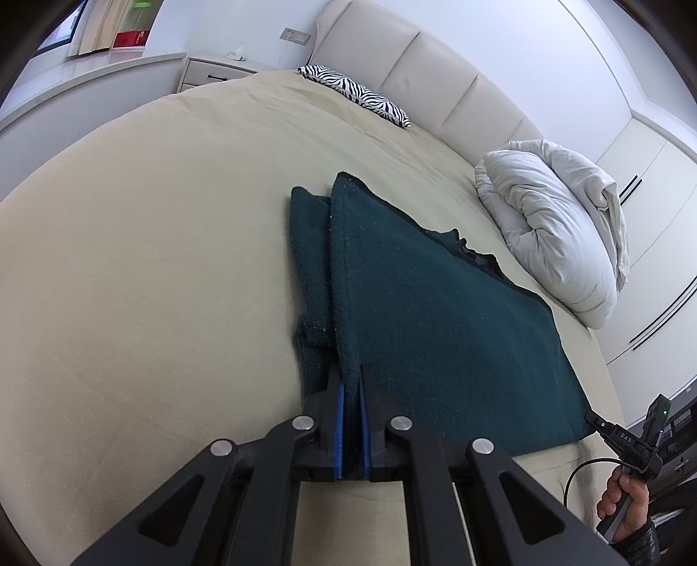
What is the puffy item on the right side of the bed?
A bundled white duvet.
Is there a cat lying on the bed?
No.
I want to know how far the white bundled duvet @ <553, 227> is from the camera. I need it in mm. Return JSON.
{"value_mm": 492}
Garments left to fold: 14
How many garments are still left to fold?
There are 14 garments left to fold.
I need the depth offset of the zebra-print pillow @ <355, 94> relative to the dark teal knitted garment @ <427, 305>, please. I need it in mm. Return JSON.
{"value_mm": 744}
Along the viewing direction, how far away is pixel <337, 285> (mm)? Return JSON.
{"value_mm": 157}
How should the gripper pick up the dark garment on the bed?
Pinch the fabric edge and lift gently.
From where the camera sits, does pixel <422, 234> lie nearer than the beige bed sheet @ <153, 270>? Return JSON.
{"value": false}
